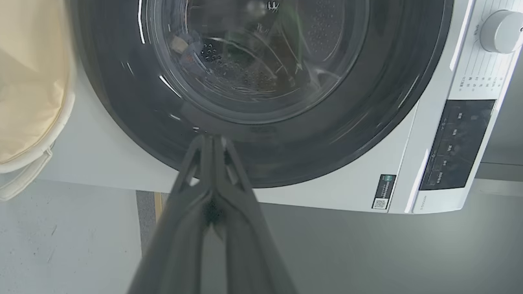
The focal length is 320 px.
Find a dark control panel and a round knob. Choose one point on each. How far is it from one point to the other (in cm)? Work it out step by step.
Dark control panel: pixel (455, 142), depth ≈ 46.4 cm
Round knob: pixel (501, 30), depth ≈ 37.9 cm
Offset in the image plane ≈ 14.8 cm
Depth offset = 46.4 − 37.9 = 8.5 cm
Straight-line distance = √(offset in the image plane² + depth offset²) = √(14.8² + 8.5²) = 17.1 cm
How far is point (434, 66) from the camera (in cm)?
38.9
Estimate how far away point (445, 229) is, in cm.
137.5
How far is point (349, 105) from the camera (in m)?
0.435
